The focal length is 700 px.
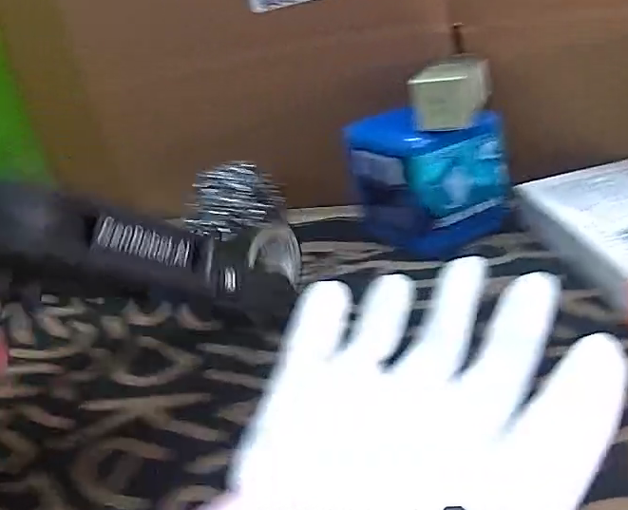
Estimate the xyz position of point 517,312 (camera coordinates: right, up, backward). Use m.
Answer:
(0.071, -0.019, -0.240)

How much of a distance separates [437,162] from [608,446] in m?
0.15

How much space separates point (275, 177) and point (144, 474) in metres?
0.22

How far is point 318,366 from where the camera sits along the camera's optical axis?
0.798 feet

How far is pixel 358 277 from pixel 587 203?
107mm

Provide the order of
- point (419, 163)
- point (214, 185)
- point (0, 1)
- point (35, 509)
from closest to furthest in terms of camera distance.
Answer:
1. point (35, 509)
2. point (419, 163)
3. point (214, 185)
4. point (0, 1)

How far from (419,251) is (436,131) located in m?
0.06

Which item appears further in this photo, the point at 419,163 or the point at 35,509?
the point at 419,163

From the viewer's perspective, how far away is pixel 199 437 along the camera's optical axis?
0.24 metres

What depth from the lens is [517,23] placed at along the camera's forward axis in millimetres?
318

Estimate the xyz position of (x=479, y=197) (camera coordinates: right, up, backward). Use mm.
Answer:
(75, 27, -317)

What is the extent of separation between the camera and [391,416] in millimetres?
221

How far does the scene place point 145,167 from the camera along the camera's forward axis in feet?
1.42

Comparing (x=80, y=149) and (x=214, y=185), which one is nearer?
(x=214, y=185)

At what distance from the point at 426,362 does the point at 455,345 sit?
0.046 ft

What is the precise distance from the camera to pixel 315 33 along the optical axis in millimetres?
354

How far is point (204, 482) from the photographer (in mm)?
219

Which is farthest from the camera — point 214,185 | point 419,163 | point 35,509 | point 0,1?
point 0,1

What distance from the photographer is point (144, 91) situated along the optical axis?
15.92 inches

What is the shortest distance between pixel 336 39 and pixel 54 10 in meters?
0.18

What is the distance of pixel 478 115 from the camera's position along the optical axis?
0.31 meters

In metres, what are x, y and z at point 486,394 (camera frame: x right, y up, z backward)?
(0.056, -0.044, -0.219)
